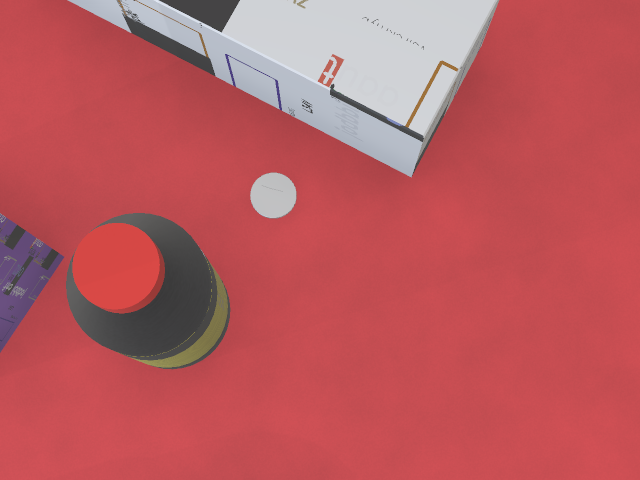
**Question:** Give an estimate of the distance between the coin near (x=273, y=195) and the bottle near (x=147, y=292). Reply in plain English.
**Answer:** ~16.2 cm

**Question:** dist the spot at (x=175, y=346) to the spot at (x=171, y=217)? Reply in plain English.
**Answer:** It's about 11.4 cm.

**Question:** is the coin near (x=273, y=195) further away than 30 cm from cam
(yes/no)
**Answer:** Yes.

**Question:** Is it the spot at (x=171, y=217) or the bottle near (x=147, y=292) that's farther from the camera? Reply in plain English.
**Answer:** The spot at (x=171, y=217) is further away.

